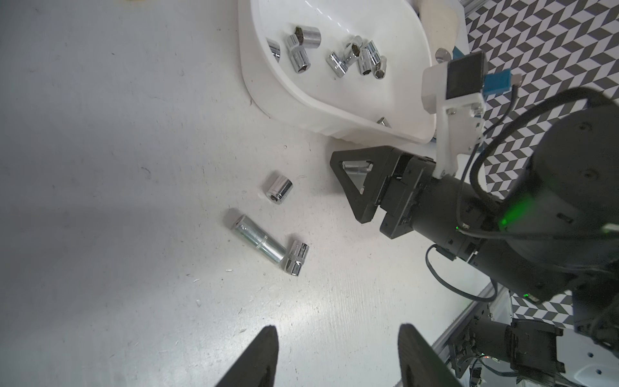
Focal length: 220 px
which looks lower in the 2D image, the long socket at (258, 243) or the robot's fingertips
The robot's fingertips

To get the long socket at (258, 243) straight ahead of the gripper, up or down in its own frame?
down

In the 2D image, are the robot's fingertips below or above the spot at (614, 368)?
Above

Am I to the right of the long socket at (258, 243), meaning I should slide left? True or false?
True

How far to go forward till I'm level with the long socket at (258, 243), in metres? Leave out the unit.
0.095

